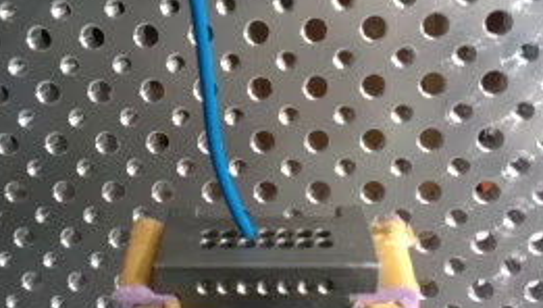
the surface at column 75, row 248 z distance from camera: 25 cm.
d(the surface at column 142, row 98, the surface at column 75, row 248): 7 cm.
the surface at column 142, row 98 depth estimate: 23 cm.
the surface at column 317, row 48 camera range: 22 cm.
